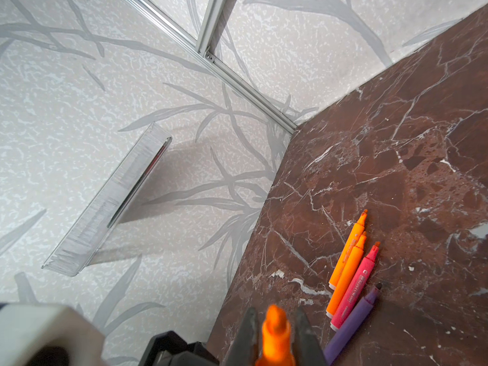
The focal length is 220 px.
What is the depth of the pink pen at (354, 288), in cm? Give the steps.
True size ≈ 12.1 cm
Opposite edges: (334, 329), (378, 242)
Apparent size = √((378 − 334)² + (329 − 242)²) = 97 px
Distance from the camera = focal length × true size / apparent size = 220 × 12.1 / 97 = 27.4 cm
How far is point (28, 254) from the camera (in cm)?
49.8
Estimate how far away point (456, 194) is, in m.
0.259
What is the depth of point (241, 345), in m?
0.068
